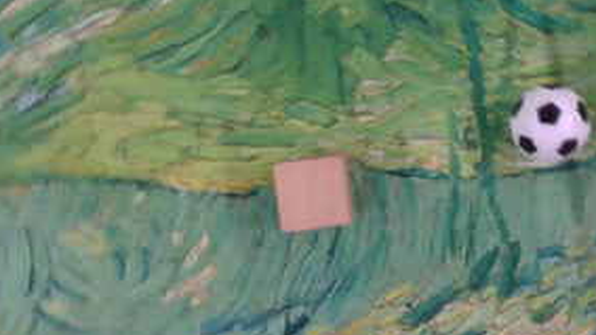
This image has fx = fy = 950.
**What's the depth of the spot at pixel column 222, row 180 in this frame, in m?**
0.455 m.

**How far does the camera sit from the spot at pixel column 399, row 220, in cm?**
44.6 cm.

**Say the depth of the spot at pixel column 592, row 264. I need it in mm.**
434 mm.

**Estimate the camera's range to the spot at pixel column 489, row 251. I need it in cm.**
44.1 cm.

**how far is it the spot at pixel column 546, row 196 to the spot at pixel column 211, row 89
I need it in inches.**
6.5 in.

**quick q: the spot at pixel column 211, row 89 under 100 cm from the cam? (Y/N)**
Y.

